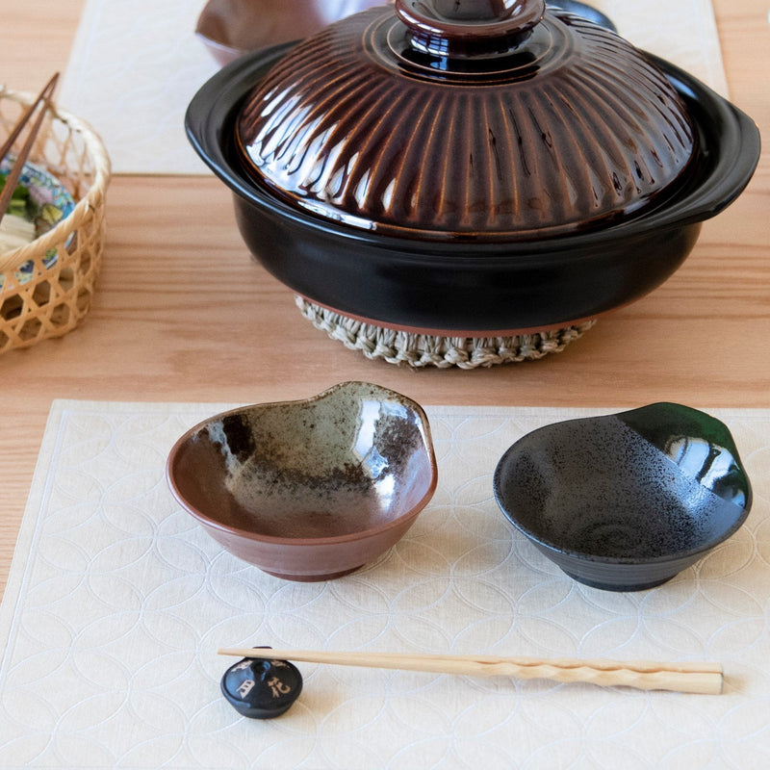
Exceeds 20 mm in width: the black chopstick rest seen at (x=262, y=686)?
yes
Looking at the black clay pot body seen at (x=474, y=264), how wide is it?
About 244 mm across.
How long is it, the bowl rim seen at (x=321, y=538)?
Around 125 mm long.
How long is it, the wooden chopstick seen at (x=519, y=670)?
Approximately 231 mm.
